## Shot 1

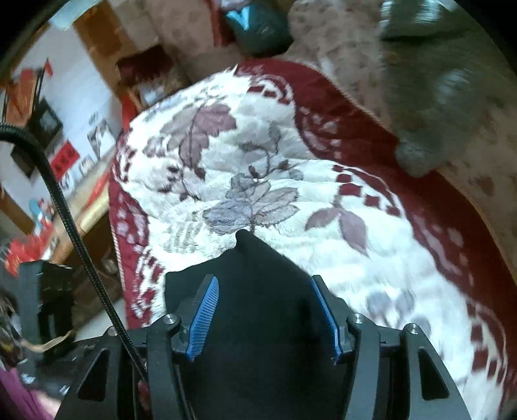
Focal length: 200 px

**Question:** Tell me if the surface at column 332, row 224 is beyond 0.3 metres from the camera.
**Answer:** No.

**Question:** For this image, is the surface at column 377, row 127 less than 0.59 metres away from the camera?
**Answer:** Yes.

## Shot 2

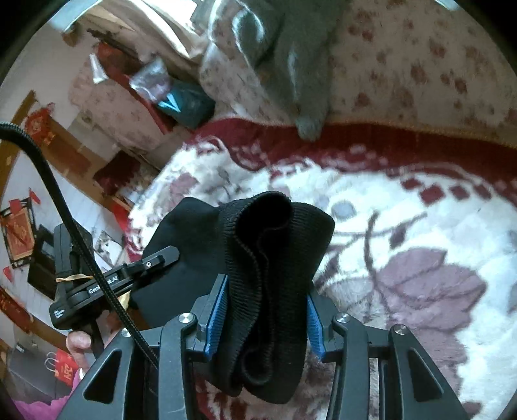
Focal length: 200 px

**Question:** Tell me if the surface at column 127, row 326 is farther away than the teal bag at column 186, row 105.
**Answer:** No.

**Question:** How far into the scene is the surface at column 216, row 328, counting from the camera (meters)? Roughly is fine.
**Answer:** About 0.08 metres.

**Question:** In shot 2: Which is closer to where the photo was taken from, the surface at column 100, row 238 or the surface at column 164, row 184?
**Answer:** The surface at column 164, row 184.

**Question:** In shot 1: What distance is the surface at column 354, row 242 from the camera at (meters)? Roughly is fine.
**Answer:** About 0.18 metres.

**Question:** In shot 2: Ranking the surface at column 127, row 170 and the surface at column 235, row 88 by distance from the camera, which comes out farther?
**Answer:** The surface at column 127, row 170.

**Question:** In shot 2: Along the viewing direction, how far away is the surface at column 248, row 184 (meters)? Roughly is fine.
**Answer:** About 0.42 metres.

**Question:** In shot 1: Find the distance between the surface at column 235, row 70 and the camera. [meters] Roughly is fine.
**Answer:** About 0.40 metres.

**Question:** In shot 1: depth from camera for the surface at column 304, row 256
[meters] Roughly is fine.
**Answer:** About 0.19 metres.

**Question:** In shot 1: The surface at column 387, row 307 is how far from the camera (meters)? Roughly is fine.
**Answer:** About 0.13 metres.

